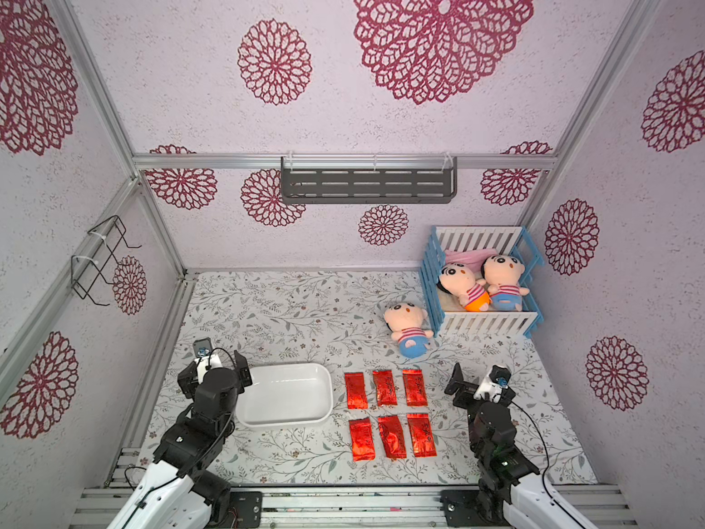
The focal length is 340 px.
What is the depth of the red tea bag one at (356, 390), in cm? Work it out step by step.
Edge pixels: (354, 372), (357, 409)
Actual size ≈ 10.4 cm
Apparent size = √((357 - 354)² + (409 - 372)²) = 37 px
Depth = focal length · actual size / apparent size = 340 · 10.4 / 37 = 95.6 cm
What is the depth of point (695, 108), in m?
0.623
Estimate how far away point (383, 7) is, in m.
0.711
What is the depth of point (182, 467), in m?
0.511
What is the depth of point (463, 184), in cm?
103.7
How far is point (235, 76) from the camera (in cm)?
80.8
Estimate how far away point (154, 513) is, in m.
0.473
